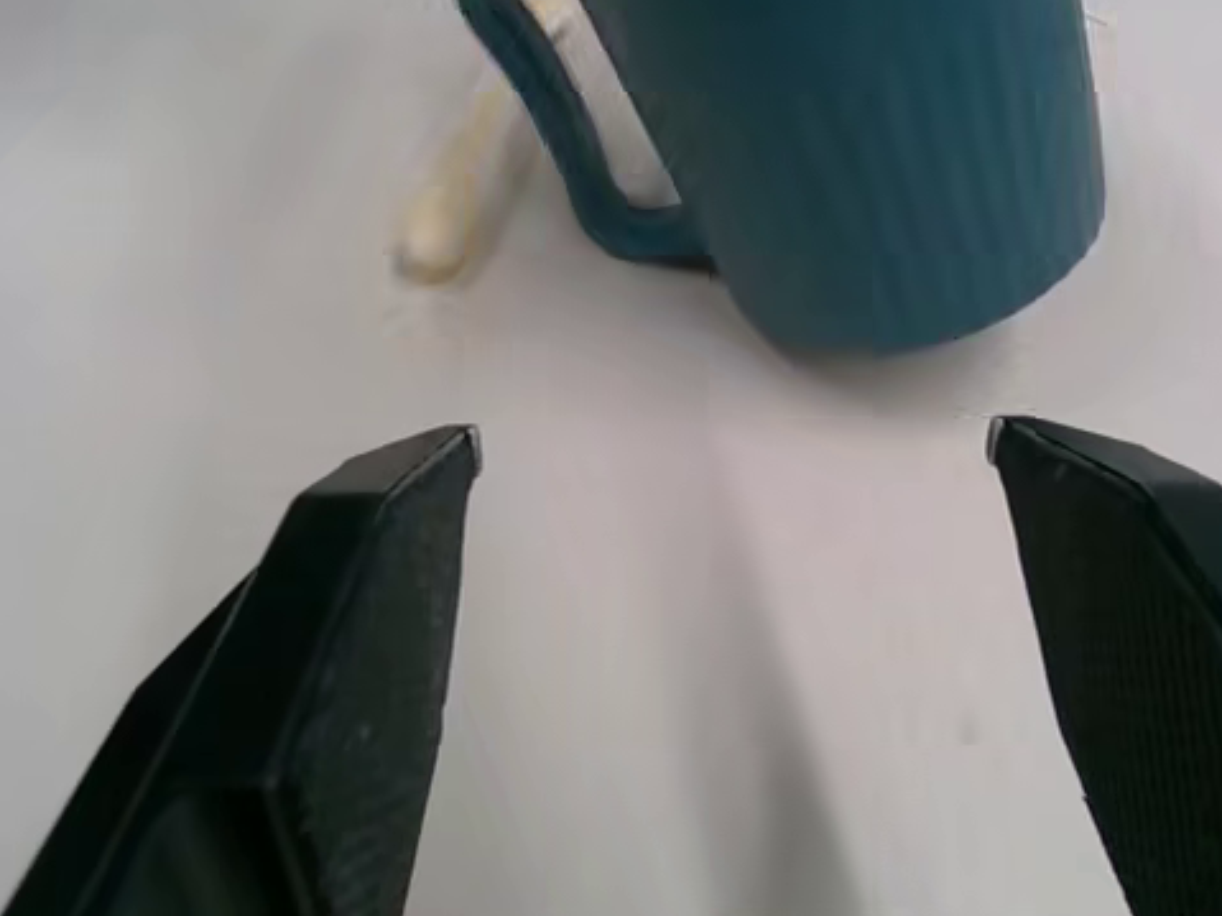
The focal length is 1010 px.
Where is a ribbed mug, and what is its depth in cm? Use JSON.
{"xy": [835, 47], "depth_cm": 13.7}
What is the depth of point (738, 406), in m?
0.188
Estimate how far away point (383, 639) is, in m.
0.070
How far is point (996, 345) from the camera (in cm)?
19.3
